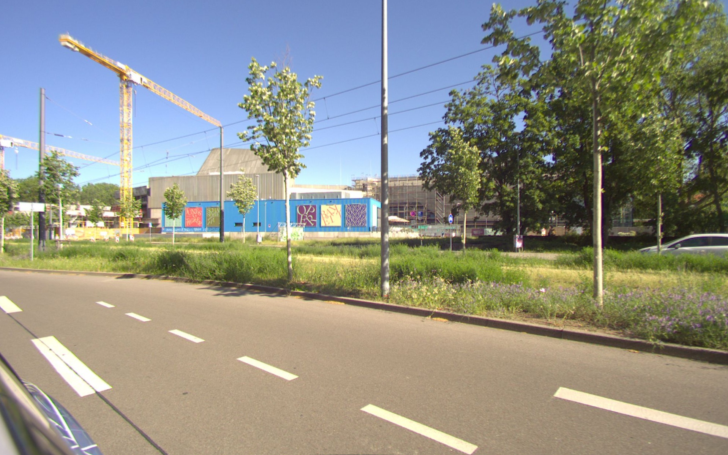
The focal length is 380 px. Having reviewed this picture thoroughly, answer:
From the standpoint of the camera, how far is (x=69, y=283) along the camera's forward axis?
12164 millimetres

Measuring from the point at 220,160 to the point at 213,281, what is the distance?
2307 centimetres

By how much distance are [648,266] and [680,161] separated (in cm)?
433

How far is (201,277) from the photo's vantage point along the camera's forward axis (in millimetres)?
11021

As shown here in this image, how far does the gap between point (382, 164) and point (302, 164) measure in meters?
3.18

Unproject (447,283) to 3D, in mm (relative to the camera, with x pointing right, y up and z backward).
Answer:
(1657, -1075, -7522)

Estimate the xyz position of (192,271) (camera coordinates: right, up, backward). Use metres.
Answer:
(-5.91, -1.47, -13.01)

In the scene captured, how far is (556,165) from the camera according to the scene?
36.8 m

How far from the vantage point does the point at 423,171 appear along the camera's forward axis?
3222 cm

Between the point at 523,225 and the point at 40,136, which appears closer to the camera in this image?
the point at 40,136

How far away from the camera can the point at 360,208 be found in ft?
251

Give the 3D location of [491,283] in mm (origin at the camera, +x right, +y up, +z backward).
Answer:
(2340, -996, -6965)

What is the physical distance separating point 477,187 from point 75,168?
71.2 feet

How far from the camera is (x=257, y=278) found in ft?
35.5

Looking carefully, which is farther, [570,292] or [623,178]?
[623,178]

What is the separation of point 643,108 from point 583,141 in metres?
27.9

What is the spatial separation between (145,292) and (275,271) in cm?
339

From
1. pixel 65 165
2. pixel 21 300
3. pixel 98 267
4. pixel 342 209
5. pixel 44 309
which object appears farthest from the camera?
pixel 342 209

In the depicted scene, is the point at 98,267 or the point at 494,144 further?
the point at 494,144

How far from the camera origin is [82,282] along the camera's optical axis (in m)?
12.4

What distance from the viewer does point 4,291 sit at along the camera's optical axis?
10654 mm

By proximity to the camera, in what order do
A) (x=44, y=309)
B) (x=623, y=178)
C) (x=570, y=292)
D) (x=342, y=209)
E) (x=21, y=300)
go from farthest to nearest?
(x=342, y=209)
(x=623, y=178)
(x=21, y=300)
(x=44, y=309)
(x=570, y=292)

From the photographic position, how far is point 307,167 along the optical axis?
1027cm
